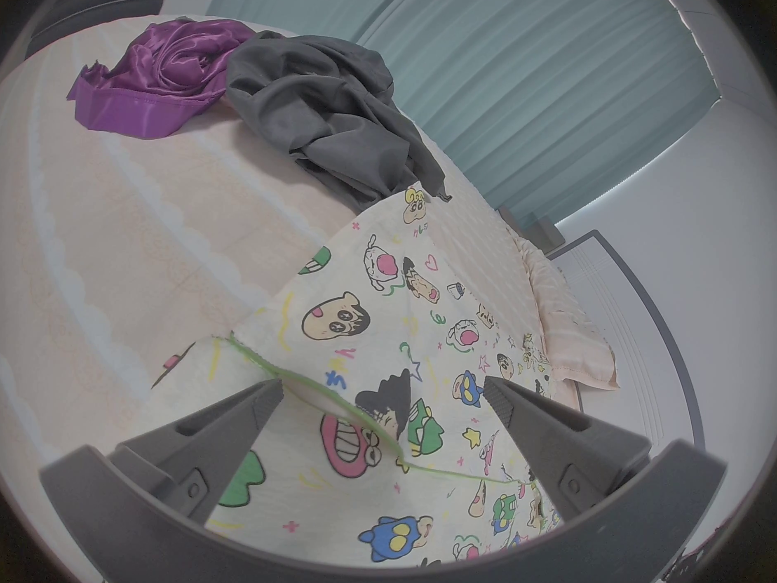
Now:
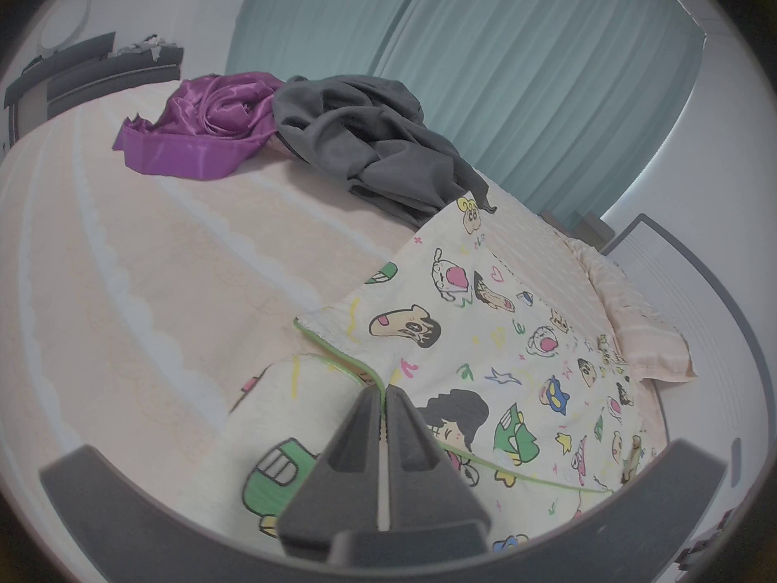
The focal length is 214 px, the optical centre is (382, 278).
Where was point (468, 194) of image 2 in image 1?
[417, 184]
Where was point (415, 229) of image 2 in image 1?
[356, 212]
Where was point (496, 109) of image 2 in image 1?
[478, 99]
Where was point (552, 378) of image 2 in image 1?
[467, 373]
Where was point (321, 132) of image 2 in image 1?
[270, 100]
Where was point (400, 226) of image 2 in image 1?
[341, 206]
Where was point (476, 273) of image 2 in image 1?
[407, 260]
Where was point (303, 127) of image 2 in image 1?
[253, 92]
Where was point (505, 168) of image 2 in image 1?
[473, 158]
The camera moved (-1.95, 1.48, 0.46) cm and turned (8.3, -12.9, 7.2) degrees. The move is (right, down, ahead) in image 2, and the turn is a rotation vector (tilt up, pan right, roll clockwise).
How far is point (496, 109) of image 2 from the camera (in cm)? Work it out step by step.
Match in image 1: (478, 99)
Lens distortion: too large to triangulate
Depth by eye ≈ 94.4 cm
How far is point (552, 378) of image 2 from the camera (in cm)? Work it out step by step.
Match in image 1: (467, 373)
Lens distortion: too large to triangulate
Depth by eye ≈ 16.2 cm
